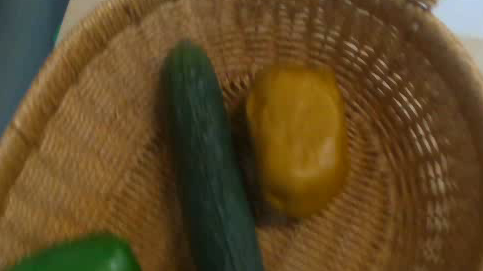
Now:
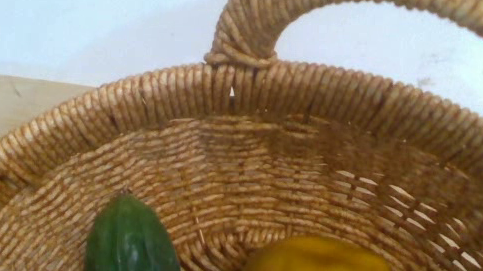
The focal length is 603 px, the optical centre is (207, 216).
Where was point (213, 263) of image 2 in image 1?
[235, 93]
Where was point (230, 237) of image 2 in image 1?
[247, 77]
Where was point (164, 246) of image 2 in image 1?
[210, 68]
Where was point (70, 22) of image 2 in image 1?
out of view
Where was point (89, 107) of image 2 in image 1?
out of view
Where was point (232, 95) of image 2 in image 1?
out of view
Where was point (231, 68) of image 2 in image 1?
out of view
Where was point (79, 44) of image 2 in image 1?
out of view
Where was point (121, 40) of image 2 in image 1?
out of view
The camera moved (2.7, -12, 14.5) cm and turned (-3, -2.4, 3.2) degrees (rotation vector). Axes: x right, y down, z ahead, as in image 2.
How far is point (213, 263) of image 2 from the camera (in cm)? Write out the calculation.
Same point in image 1: (235, 93)
Lens distortion: small
Corrected for the turn = (235, 93) rotated by (3, 2.4, -3.2) degrees = (253, 57)
Shift in y = 57 − 263 = -206 px
Pixels from centre = 57 − 216 = -159 px
Depth = (focal length × move down − pixels from centre × move ahead) / shift = (603 × (-12) − (-159) × 14.5) / (-206) = (-7236 − (-2305.5)) / (-206) = -4930.5 / (-206) = 23.9 cm
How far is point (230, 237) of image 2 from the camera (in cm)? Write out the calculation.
Same point in image 1: (247, 77)
Lens distortion: small
Corrected for the turn = (247, 77) rotated by (3, 2.4, -3.2) degrees = (264, 40)
Shift in y = 40 − 237 = -197 px
Pixels from centre = 40 − 216 = -176 px
Depth = (focal length × move down − pixels from centre × move ahead) / shift = (603 × (-12) − (-176) × 14.5) / (-197) = (-7236 − (-2552)) / (-197) = -4684 / (-197) = 23.8 cm
